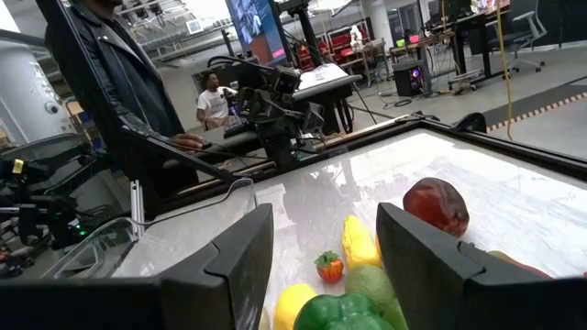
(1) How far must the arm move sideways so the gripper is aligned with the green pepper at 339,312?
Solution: 0.019 m right.
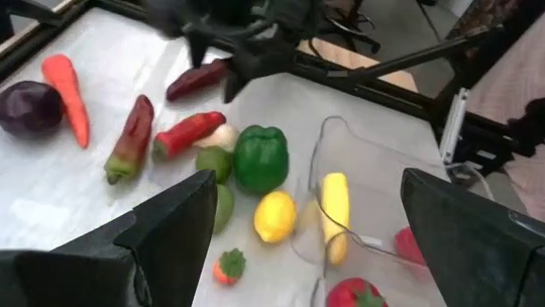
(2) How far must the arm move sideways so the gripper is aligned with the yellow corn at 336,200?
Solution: 0.068 m right.
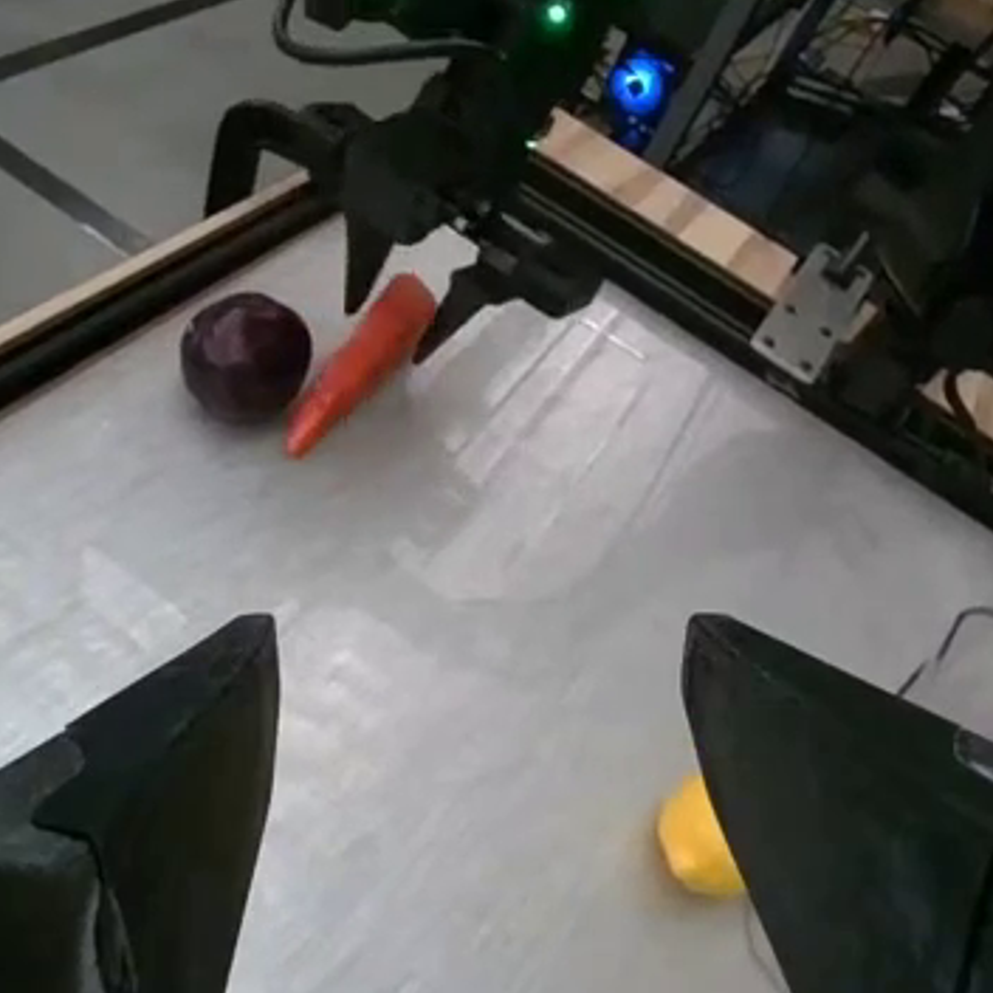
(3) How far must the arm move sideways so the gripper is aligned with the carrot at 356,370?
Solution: 0.034 m left.
